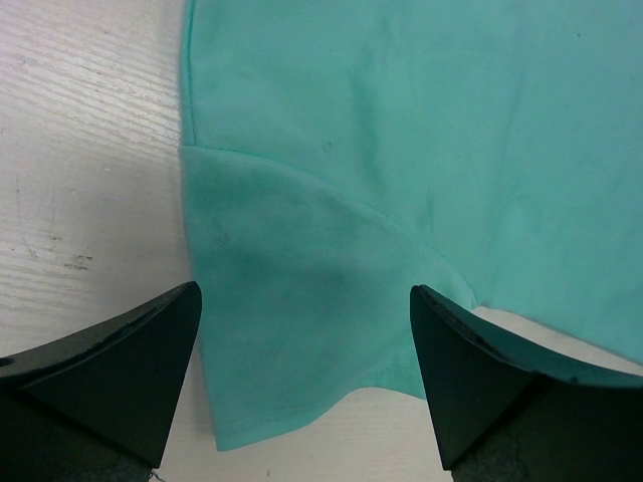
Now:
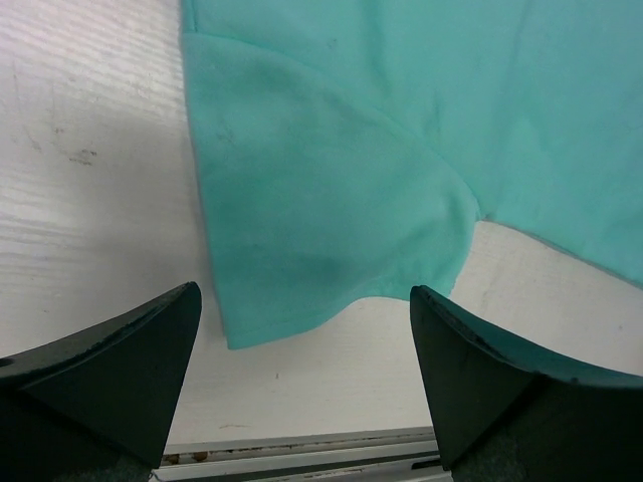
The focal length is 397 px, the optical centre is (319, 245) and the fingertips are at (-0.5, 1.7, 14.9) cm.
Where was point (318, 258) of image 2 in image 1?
[312, 352]
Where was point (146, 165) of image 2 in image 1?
[140, 268]
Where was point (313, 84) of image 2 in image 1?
[308, 187]
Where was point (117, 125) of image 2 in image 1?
[113, 230]
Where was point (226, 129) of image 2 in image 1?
[221, 231]
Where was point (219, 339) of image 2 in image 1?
[208, 438]
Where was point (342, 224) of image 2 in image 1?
[336, 317]
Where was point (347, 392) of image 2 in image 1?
out of view
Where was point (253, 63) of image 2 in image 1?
[249, 171]
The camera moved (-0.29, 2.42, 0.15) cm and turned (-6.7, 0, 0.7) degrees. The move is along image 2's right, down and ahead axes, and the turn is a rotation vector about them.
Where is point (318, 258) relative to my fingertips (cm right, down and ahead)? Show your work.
Match in image 1: (312, 352)
Lens distortion: small
Without the rotation = (312, 352) rotated by (6.7, 0, -0.7) degrees = (313, 304)
Shift in y = 304 − 258 = 46 px
Pixels from centre = 304 − 245 = 59 px
Depth = (focal length × move down − pixels from centre × move ahead) ÷ shift = (397 × 2.42 − 59 × 0.15) ÷ 46 = (960.74 − 8.85) ÷ 46 = 951.89 ÷ 46 = 20.7 cm
Right of the camera = (x − centre x) × depth ÷ focal length = (318 − 319) × 20.7 ÷ 397 = -0.1 cm
Down from the camera = (y − centre y) × depth ÷ focal length = (258 − 245) × 20.7 ÷ 397 = 0.7 cm
From the fingertips = (right, down, depth) − fingertips = (-0.1, 0.7, 20.7) − (-0.5, 1.7, 14.9) = (0.4, -1.0, 5.8) cm
Would the fingertips close on that exact spot? no
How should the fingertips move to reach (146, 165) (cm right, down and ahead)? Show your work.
Match in image 1: (140, 268)
Lens distortion: small
Without the rotation = (140, 268) rotated by (6.7, 0, -0.7) degrees = (140, 224)
Shift in y = 224 − 165 = 59 px
Pixels from centre = 224 − 245 = -21 px
Depth = (focal length × move down − pixels from centre × move ahead) ÷ shift = (397 × 2.42 − (-21) × 0.15) ÷ 59 = (960.74 − (-3.15)) ÷ 59 = 963.89 ÷ 59 = 16.3 cm
Right of the camera = (x − centre x) × depth ÷ focal length = (146 − 319) × 16.3 ÷ 397 = -7.1 cm
Down from the camera = (y − centre y) × depth ÷ focal length = (165 − 245) × 16.3 ÷ 397 = -3.3 cm
From the fingertips = (right, down, depth) − fingertips = (-7.1, -3.3, 16.3) − (-0.5, 1.7, 14.9) = (-6.6, -5.0, 1.4) cm
Would the fingertips close on that exact spot? no
